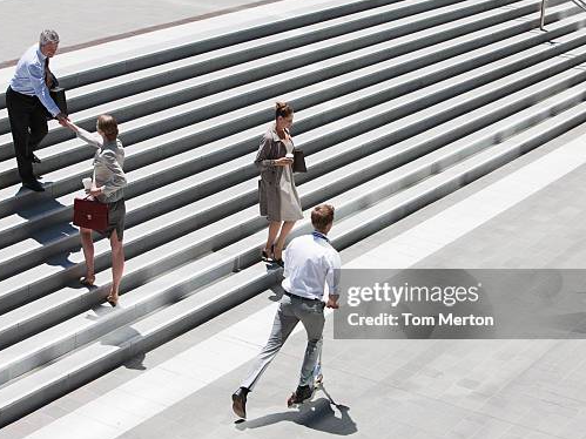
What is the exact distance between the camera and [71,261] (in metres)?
11.5

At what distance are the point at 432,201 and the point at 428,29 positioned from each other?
4434 millimetres

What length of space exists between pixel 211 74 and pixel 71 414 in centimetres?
636

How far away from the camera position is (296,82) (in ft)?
51.6

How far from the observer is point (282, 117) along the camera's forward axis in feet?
38.3

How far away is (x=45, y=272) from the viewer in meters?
11.2

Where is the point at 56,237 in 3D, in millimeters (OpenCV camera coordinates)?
(-2281, 176, 11597)

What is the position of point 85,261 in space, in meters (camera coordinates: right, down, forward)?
(-1.99, 0.40, 11.51)

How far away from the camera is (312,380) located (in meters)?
9.95

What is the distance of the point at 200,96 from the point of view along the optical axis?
14674mm

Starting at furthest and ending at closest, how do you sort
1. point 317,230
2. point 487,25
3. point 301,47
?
point 487,25
point 301,47
point 317,230

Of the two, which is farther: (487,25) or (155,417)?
(487,25)

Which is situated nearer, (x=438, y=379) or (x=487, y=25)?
(x=438, y=379)

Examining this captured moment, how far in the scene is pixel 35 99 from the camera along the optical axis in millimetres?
11606

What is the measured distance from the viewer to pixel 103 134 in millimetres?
10651

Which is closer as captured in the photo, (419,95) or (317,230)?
(317,230)

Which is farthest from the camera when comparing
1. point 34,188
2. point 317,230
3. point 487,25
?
point 487,25

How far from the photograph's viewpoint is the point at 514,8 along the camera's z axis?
20.4 meters

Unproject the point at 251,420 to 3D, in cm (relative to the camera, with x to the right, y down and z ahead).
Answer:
(-33, 163, 973)

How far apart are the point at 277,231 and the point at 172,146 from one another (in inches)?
73.3

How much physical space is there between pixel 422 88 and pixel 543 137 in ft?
6.14

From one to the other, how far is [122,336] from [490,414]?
3370 mm

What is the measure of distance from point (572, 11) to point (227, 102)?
9179mm
